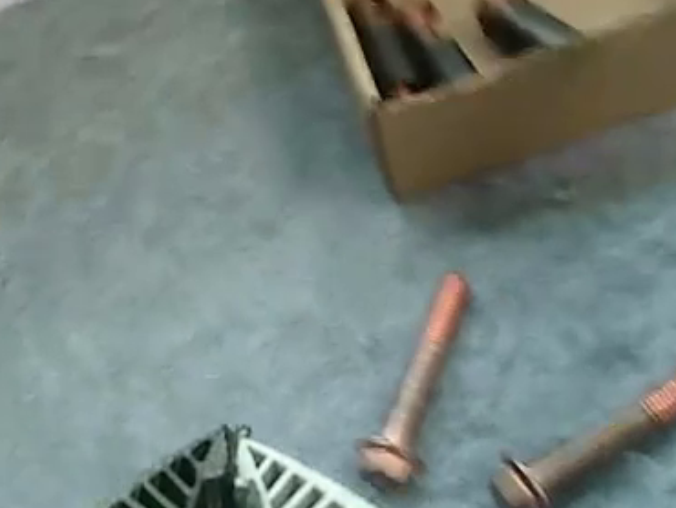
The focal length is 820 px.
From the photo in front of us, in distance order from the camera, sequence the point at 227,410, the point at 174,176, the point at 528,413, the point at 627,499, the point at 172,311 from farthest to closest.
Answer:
the point at 174,176 → the point at 172,311 → the point at 227,410 → the point at 528,413 → the point at 627,499

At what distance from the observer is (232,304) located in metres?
0.298

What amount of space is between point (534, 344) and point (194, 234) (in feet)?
0.453

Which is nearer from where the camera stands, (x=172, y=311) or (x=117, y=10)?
(x=172, y=311)

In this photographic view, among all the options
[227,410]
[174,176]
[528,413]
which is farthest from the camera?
[174,176]

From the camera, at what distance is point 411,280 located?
286 mm

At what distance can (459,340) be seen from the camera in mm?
268

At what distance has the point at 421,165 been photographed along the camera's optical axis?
29.7cm

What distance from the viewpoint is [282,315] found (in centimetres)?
29.0

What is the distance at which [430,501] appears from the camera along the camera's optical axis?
0.239 m

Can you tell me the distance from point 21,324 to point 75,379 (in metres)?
0.041

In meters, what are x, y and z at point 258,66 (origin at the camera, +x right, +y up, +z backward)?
(-0.036, 0.083, -0.374)

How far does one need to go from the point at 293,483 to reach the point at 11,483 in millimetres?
197

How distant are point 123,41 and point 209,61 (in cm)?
5.6

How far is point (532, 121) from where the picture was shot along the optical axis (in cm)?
29.3

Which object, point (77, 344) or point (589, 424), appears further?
point (77, 344)

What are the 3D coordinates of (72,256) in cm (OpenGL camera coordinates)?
(-10.9, -0.1, -33.2)

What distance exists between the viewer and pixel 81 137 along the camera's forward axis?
0.375 meters

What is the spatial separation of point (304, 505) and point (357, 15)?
0.275 metres

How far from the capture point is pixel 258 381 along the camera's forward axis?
276 millimetres

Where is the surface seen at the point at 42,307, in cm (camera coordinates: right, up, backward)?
(-11.7, -2.1, -31.9)

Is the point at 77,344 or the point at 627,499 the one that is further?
the point at 77,344

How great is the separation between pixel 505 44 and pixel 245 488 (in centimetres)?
25.8
